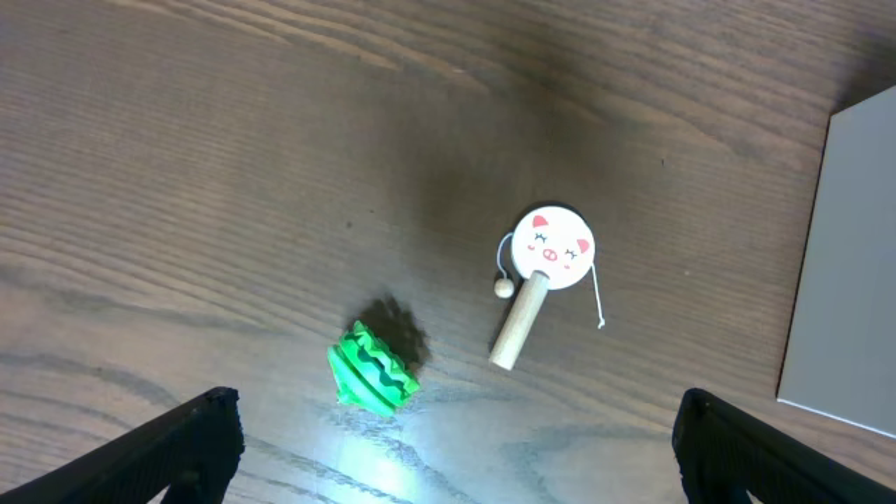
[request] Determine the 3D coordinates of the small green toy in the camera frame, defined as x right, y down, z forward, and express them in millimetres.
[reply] [-39, 64, 229]
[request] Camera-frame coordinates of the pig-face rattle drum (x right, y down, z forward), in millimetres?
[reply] [61, -9, 275]
